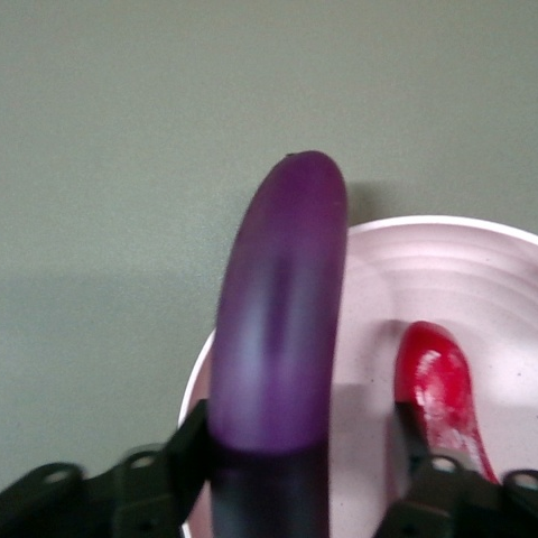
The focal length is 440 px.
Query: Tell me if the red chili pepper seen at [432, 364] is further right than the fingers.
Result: yes
